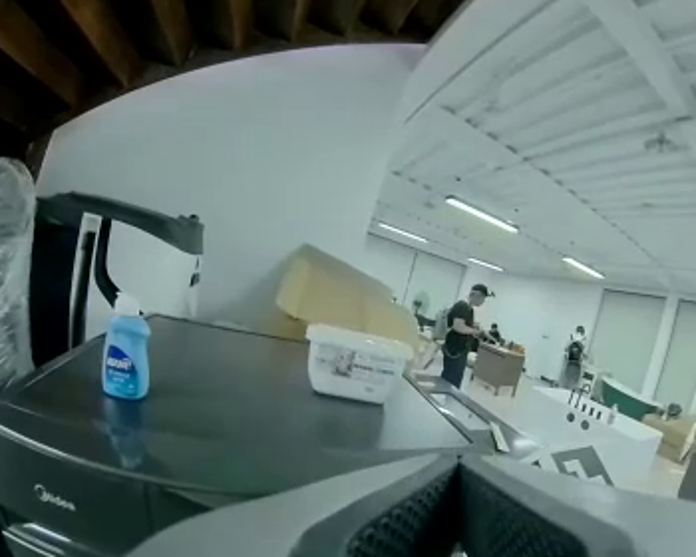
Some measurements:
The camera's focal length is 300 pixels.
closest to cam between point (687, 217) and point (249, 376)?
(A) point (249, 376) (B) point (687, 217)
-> A
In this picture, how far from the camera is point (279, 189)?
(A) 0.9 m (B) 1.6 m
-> B
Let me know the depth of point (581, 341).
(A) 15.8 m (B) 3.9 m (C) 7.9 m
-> B
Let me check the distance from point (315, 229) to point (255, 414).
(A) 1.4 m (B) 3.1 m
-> A
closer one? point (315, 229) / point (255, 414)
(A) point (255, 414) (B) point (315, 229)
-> A
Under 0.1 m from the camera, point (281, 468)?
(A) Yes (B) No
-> B
